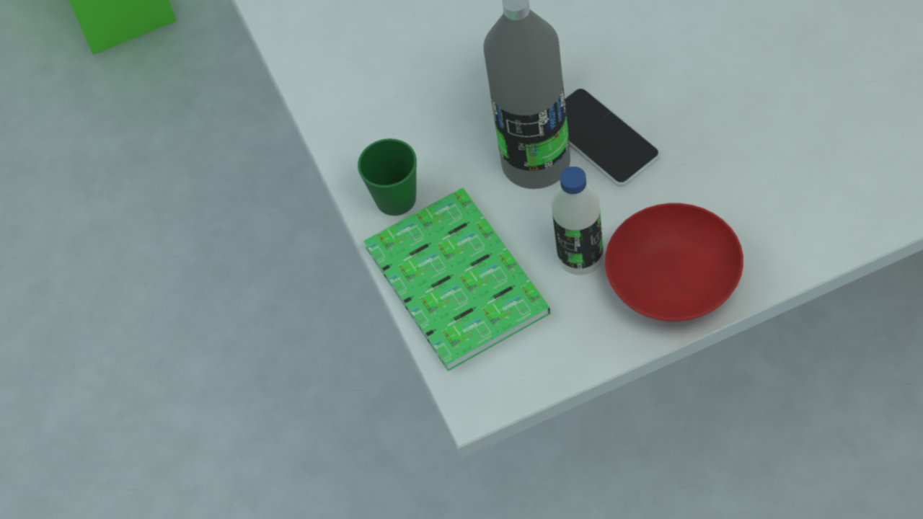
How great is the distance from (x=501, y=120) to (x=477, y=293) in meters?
0.209

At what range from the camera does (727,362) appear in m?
2.786

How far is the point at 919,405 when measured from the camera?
271.2 centimetres

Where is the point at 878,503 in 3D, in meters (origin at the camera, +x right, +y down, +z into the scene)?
(0.612, 0.358, 2.635)

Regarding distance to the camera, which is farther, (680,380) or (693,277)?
(680,380)

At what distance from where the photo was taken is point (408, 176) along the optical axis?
218.6cm

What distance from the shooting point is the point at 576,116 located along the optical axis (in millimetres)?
2295

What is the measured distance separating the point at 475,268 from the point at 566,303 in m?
0.118

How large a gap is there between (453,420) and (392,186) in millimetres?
300

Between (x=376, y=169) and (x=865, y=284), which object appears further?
(x=865, y=284)

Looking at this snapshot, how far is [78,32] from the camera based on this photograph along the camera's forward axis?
329.1 centimetres

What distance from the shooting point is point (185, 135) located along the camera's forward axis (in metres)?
3.137

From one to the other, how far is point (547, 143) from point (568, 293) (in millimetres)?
184

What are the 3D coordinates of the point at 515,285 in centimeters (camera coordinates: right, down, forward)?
(6.5, 3.2, 216.0)

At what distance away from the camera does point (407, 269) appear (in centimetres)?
218.9

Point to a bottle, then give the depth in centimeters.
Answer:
(577,223), 208.2 centimeters

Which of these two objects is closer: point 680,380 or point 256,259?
point 680,380

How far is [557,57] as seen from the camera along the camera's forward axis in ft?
6.803

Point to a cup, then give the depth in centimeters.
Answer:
(390,175), 226.6 centimeters
